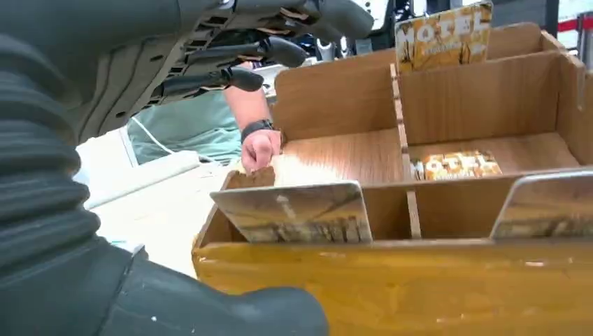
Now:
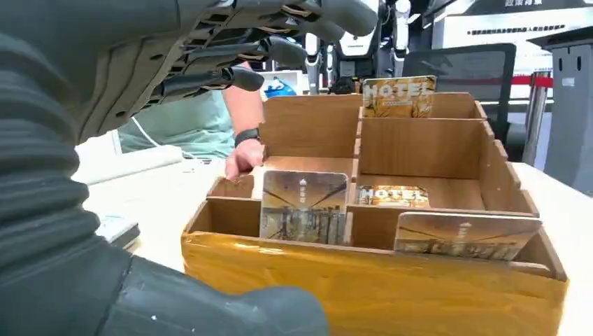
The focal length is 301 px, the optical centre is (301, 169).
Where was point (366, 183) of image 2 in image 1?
[412, 155]
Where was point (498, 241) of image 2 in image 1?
out of view
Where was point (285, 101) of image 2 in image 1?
[299, 73]
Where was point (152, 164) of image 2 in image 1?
[167, 173]
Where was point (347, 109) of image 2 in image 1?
[375, 70]
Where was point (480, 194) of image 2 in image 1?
[567, 149]
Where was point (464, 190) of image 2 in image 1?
[543, 146]
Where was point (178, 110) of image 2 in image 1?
[190, 112]
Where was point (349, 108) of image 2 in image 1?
[378, 69]
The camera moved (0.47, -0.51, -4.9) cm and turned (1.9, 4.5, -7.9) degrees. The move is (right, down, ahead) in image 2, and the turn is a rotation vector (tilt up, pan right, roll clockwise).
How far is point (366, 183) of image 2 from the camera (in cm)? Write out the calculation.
Same point in image 1: (412, 155)
Lens distortion: small
Without the rotation = (412, 155) rotated by (-1.9, -4.5, 7.9) degrees = (386, 179)
Parallax in x = 386 - 366 = 20 px
Pixels from centre = 386 - 301 = 85 px
Depth = (focal length × move right - pixels from centre × move ahead) / parallax = (301 × 0.47 - 85 × (-4.9)) / 20 = (141.47 - (-416.5)) / 20 = 557.97 / 20 = 27.9 cm
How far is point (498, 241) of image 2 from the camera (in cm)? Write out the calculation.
Same point in image 1: out of view, so can't triangulate
Estimated depth ≈ 13.9 cm
